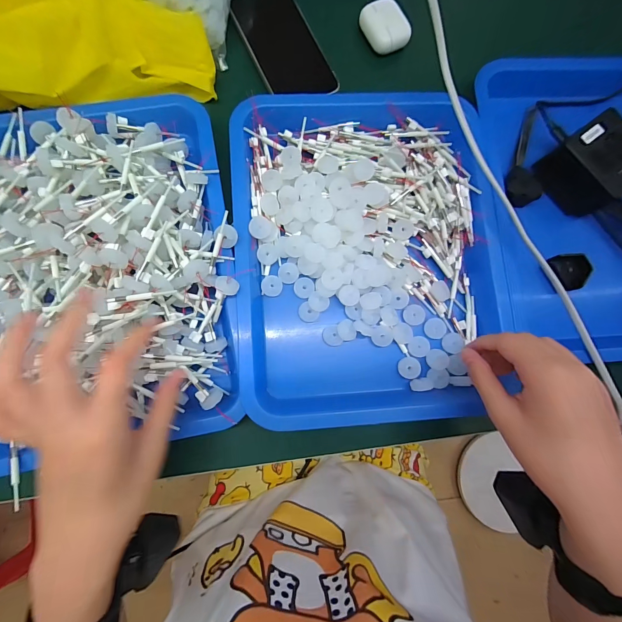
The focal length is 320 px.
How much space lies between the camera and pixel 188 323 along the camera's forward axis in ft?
0.962

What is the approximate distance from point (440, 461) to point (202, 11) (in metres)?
1.365

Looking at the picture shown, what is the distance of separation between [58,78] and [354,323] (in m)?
0.367

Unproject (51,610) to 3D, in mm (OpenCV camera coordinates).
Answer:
(-161, 185, 187)

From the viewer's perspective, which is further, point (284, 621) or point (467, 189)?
point (467, 189)

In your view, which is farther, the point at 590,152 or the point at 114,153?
the point at 590,152

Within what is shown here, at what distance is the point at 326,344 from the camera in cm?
32.1

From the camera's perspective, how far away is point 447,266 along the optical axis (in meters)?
0.332

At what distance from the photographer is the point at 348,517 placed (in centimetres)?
39.3

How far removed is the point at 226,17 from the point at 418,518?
0.632 meters

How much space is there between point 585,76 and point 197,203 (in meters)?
0.456

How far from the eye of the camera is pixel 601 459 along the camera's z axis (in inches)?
7.83

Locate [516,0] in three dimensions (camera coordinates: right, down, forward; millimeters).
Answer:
(313, -476, 499)

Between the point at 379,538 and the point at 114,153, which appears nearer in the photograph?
the point at 114,153

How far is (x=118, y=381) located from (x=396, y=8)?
1.536 ft

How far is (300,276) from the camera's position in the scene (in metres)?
0.318

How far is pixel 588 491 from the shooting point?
0.653 feet

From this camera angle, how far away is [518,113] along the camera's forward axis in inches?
14.93

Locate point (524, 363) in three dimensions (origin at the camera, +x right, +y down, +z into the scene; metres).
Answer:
(0.149, 0.037, 0.231)

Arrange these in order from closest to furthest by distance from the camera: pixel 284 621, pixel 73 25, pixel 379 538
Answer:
pixel 284 621
pixel 73 25
pixel 379 538

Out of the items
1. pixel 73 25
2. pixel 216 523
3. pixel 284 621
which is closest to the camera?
pixel 284 621

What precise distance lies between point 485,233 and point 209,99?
0.322 meters

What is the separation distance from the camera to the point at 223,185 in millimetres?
303
